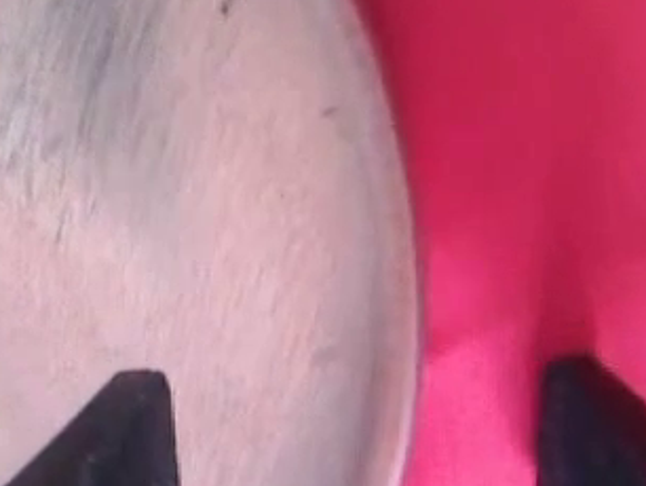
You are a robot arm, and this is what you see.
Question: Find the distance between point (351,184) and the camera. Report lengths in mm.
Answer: I'd say 128 mm.

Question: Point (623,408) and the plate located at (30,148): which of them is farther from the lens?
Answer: the plate located at (30,148)

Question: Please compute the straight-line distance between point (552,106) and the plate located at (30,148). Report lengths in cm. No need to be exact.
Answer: 8 cm

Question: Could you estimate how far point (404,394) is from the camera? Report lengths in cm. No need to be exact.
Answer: I'd estimate 12 cm.

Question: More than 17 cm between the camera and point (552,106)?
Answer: no

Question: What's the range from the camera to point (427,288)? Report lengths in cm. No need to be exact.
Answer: Maybe 13 cm.

